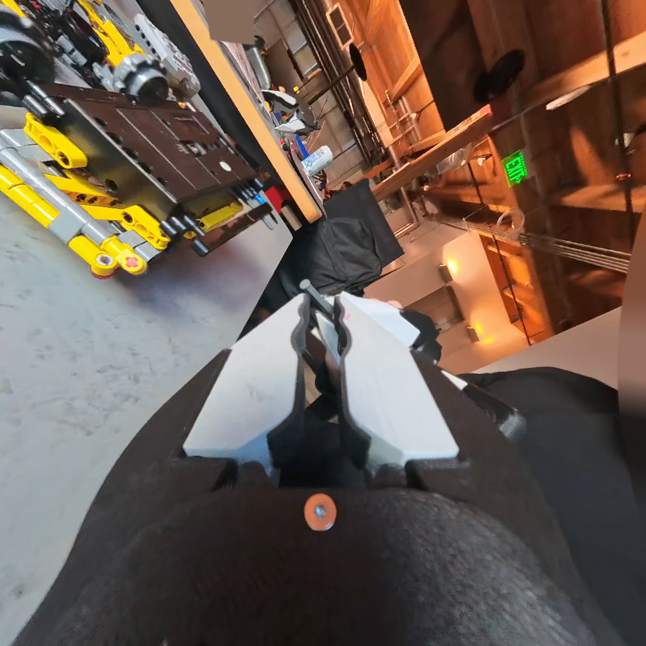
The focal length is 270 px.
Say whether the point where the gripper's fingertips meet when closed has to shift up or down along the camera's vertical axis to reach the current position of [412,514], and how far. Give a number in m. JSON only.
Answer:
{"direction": "down", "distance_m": 0.050}

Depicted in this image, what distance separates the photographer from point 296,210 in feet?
2.26

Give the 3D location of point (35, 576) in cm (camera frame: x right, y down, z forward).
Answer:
(-7.6, 6.7, 7.2)

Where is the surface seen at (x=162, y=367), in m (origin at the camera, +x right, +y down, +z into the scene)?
(-0.083, 0.023, 0.140)

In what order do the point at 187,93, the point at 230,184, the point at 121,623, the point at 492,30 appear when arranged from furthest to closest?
the point at 492,30 → the point at 187,93 → the point at 230,184 → the point at 121,623

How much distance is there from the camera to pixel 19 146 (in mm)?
117

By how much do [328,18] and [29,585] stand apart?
7.12 metres

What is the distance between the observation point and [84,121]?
0.393 ft

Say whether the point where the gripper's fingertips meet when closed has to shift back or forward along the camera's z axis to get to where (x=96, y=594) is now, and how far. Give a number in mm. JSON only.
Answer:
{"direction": "back", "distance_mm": 112}

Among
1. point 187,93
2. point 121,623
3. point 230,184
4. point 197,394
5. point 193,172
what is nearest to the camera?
point 121,623

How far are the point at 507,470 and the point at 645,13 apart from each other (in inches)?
154.86

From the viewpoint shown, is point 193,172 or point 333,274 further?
point 333,274

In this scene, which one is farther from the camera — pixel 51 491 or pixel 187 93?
pixel 187 93

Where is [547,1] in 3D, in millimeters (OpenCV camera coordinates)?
(2143, -3067, 2583)

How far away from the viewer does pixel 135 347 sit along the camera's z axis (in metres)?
0.13

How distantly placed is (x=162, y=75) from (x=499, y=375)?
0.44 m

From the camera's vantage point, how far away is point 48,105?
11.9 centimetres

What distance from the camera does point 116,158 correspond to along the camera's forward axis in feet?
0.41

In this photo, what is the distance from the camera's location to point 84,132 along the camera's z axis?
12.3 cm

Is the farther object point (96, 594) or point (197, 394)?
point (197, 394)

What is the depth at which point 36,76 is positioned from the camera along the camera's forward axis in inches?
4.97

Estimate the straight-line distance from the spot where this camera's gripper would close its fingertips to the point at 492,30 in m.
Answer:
4.51

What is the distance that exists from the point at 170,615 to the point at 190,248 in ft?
0.74

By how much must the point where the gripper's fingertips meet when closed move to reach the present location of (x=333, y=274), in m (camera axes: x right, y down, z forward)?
(0.043, -0.174, 0.907)

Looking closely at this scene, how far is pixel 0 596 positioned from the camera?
66 mm

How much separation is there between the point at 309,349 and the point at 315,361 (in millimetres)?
25

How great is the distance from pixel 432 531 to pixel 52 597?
6.3 centimetres
